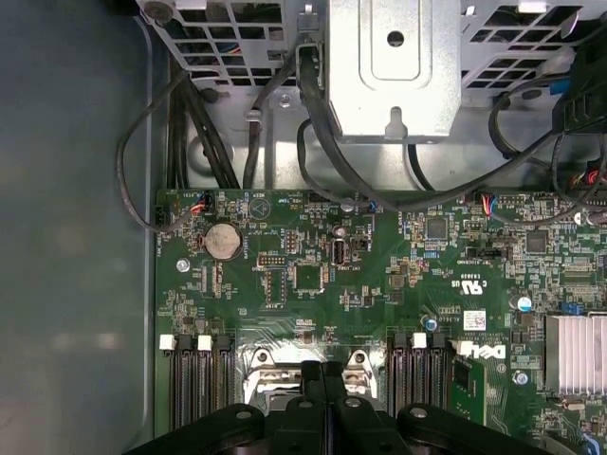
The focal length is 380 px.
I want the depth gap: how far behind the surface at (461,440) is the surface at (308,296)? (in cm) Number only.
12
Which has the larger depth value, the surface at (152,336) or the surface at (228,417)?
surface at (152,336)
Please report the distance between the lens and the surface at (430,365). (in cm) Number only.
21
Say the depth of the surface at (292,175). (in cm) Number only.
23
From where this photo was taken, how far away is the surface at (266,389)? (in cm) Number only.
21
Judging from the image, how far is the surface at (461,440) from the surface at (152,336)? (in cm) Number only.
17
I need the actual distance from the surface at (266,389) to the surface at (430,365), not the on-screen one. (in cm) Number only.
9
